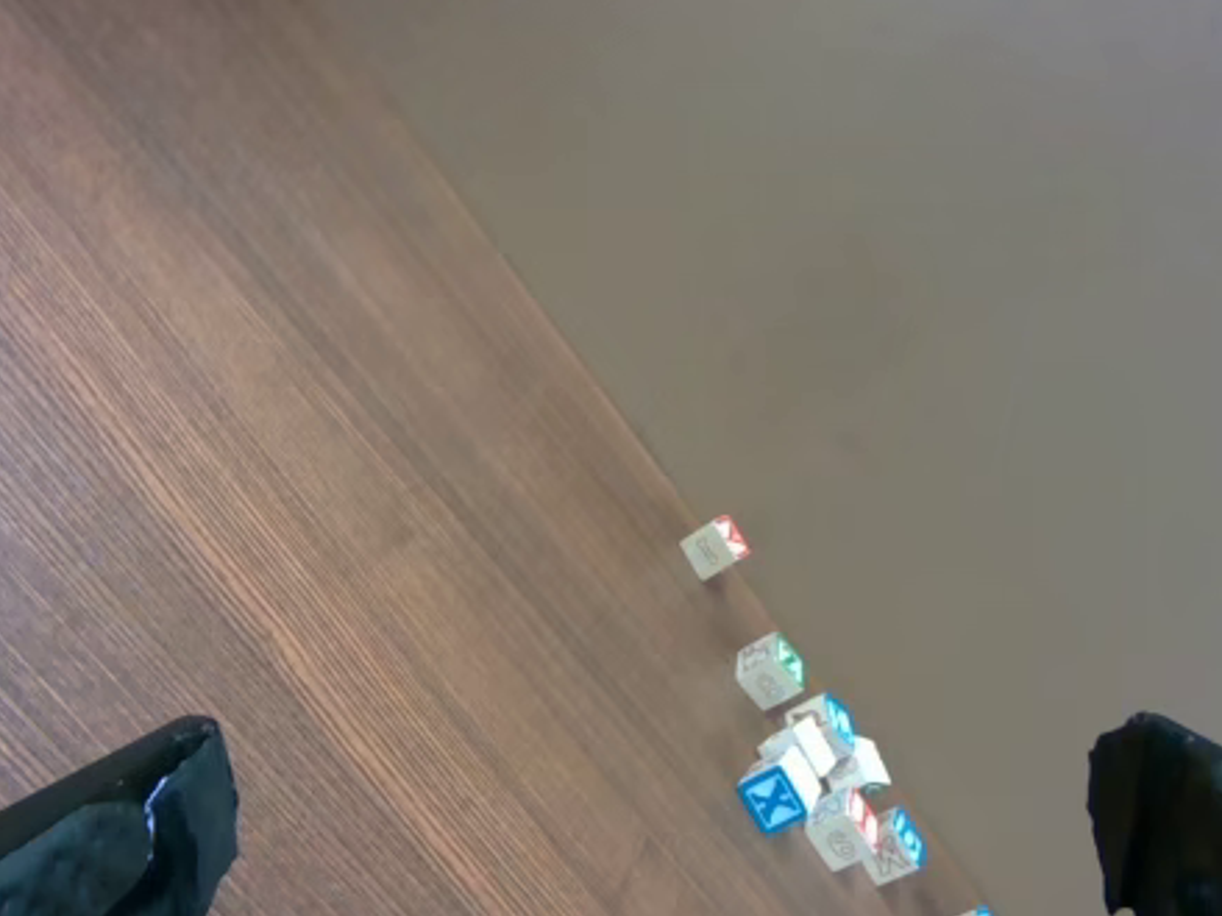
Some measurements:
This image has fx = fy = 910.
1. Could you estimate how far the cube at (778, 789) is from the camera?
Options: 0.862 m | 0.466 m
0.466 m
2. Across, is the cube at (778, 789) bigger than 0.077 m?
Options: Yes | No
No
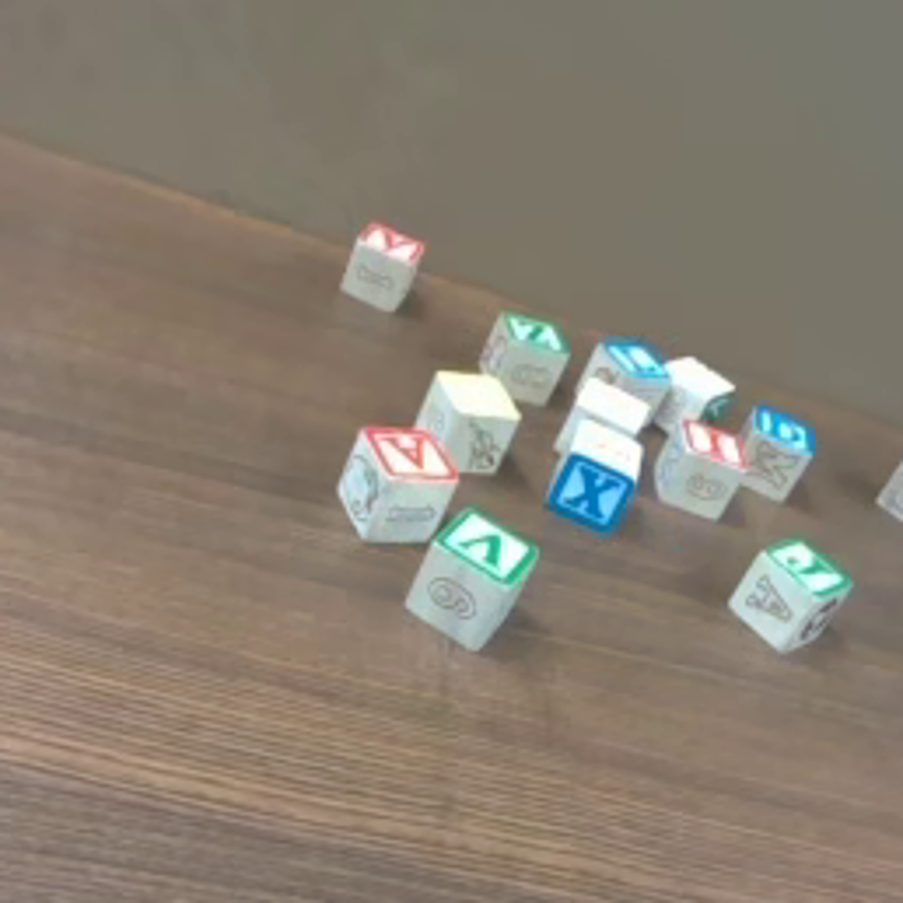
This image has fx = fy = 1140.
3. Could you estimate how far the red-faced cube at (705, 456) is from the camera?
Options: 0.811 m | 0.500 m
0.500 m
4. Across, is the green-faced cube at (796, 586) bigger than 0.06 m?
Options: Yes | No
No
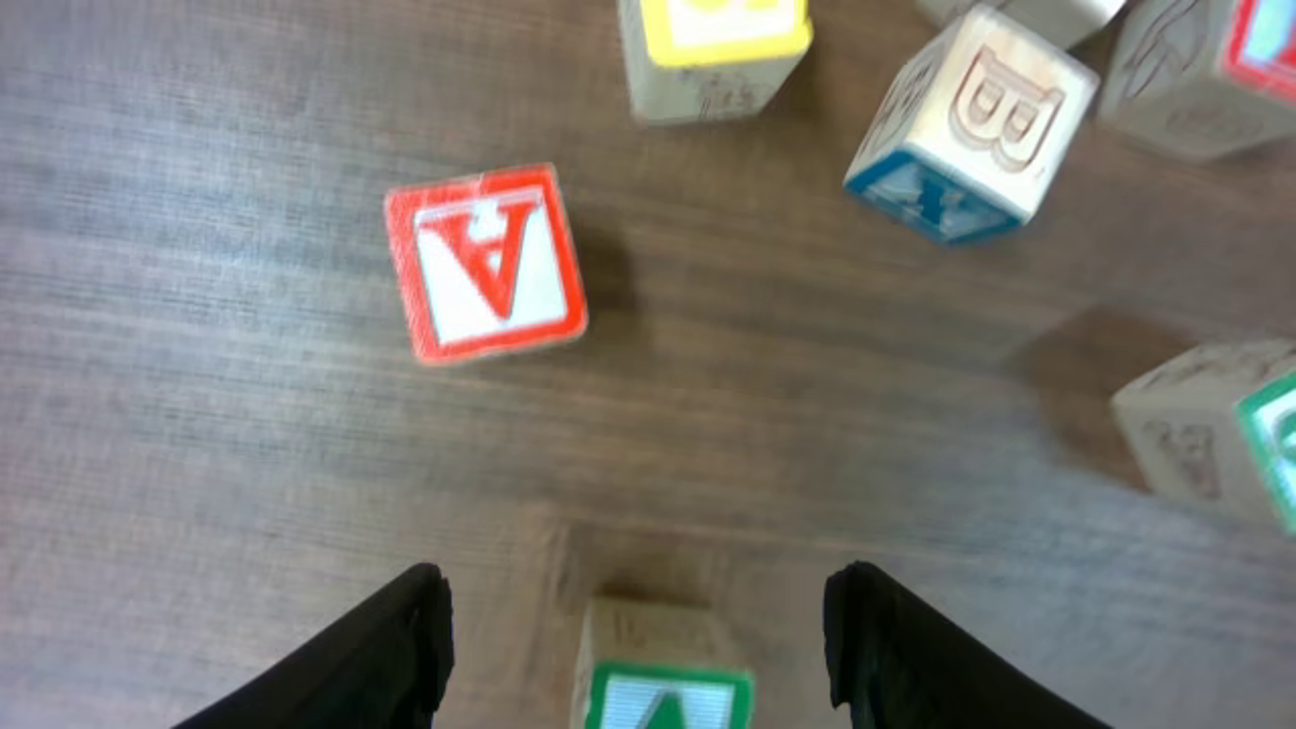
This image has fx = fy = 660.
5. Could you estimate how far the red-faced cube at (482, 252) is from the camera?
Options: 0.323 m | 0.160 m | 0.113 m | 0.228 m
0.113 m
